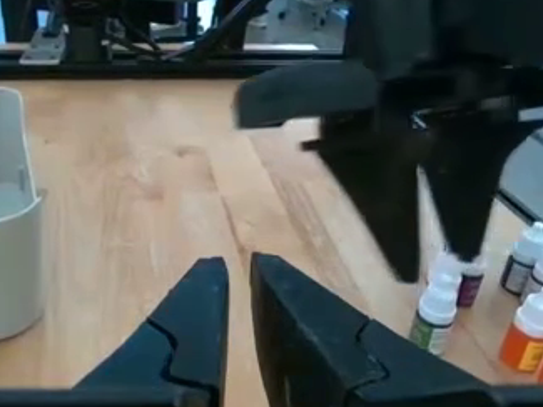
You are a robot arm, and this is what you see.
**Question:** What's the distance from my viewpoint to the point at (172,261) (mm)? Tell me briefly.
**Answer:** The depth of the point at (172,261) is 367 millimeters.

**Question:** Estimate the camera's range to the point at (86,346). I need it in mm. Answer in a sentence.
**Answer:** The point at (86,346) lies at roughly 290 millimeters from the camera.

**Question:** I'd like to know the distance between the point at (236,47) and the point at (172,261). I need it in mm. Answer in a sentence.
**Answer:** The direct distance between the point at (236,47) and the point at (172,261) works out to 481 millimeters.

